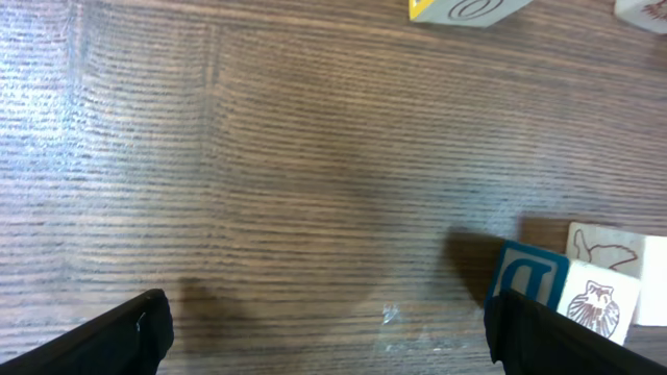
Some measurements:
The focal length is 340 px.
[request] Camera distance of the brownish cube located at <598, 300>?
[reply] Close to 10.5 centimeters.
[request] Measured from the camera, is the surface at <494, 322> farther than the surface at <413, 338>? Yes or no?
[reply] No.
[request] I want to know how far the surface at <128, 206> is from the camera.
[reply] I'd estimate 10.1 centimeters.
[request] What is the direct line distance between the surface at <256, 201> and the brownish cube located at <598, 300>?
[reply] About 11.3 centimeters.
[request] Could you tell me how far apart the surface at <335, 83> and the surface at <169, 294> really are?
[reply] Straight line: 8.6 centimeters.
